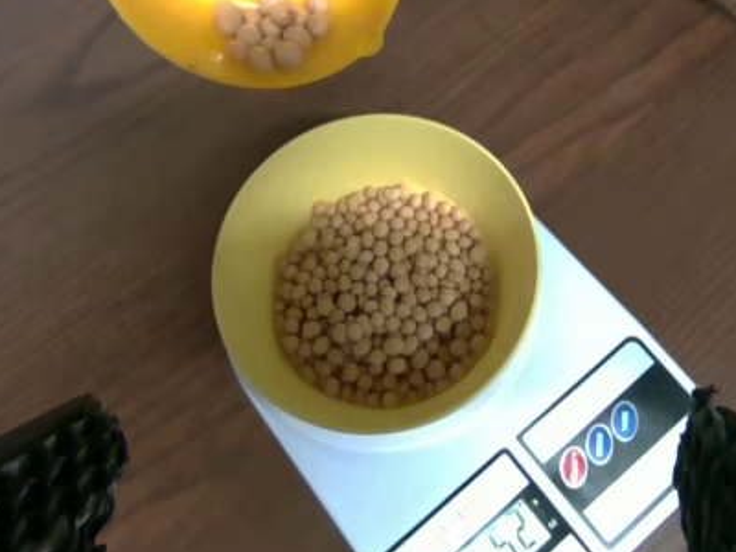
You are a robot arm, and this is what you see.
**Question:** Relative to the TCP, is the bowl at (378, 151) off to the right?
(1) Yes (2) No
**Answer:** (2) No

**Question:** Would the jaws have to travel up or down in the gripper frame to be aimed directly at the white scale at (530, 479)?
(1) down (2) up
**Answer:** (1) down

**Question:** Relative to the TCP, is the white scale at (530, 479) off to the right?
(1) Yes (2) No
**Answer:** (1) Yes

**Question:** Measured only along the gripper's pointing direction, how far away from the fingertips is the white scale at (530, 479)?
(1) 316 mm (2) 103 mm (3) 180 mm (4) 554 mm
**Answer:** (2) 103 mm

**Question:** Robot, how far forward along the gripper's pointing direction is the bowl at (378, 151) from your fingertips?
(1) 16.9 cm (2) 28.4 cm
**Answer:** (1) 16.9 cm

